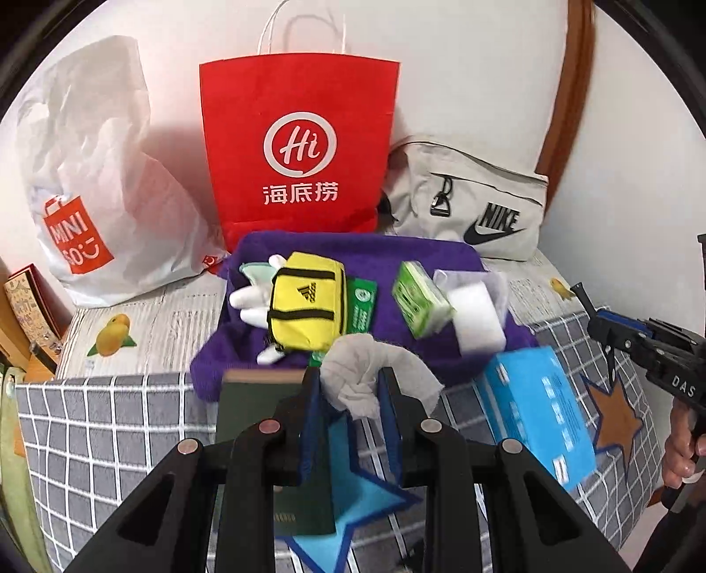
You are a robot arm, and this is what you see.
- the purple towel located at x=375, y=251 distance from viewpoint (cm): 38
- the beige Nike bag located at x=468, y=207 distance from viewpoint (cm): 37
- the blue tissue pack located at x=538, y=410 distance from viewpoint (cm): 19
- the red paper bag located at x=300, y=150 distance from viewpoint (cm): 28
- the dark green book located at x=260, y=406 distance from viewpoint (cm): 17
